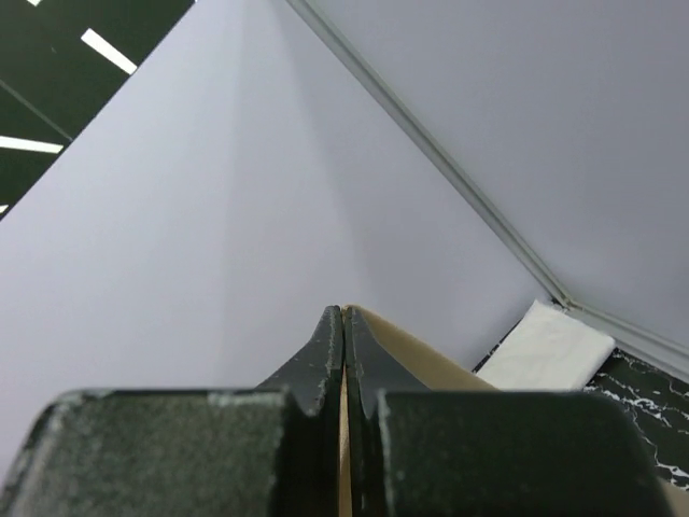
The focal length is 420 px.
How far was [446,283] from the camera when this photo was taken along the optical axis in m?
0.929

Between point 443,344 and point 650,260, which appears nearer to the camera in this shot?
point 650,260

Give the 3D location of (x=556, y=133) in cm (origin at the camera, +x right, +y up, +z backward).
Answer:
(26.0, 16.3, -52.5)

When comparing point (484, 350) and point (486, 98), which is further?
point (484, 350)

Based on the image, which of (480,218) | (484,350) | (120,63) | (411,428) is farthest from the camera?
(484,350)

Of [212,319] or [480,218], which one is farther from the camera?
[480,218]

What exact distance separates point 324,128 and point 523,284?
0.571m

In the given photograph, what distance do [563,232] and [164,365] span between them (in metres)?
0.791

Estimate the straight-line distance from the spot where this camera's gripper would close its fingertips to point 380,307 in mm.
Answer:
767

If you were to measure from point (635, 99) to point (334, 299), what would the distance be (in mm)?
620

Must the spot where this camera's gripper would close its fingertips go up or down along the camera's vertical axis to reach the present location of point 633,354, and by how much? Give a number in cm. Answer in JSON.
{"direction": "down", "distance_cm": 13.9}

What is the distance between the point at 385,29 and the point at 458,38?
0.157m

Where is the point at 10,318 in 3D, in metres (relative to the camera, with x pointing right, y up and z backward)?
(-0.614, -0.100, -0.755)

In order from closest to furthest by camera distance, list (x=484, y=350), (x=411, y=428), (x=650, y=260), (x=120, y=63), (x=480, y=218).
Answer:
(x=411, y=428)
(x=650, y=260)
(x=120, y=63)
(x=480, y=218)
(x=484, y=350)

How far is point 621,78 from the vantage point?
38.7cm

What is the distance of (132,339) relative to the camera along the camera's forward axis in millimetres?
813

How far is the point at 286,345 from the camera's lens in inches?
34.77

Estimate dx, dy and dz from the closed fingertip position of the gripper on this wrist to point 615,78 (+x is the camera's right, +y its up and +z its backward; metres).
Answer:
(0.253, 0.194, -0.243)

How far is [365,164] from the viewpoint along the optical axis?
2.732 feet

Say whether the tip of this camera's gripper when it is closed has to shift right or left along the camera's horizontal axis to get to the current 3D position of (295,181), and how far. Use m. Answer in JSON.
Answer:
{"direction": "left", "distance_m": 0.101}

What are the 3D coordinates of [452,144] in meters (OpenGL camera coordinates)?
(0.194, 0.221, -0.786)

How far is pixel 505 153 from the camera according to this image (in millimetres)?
664

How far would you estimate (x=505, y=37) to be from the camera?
0.460 meters

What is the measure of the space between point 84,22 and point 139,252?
41.1 centimetres

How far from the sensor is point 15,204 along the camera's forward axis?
732 millimetres

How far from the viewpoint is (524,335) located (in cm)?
90.8

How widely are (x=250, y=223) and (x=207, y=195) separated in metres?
0.094
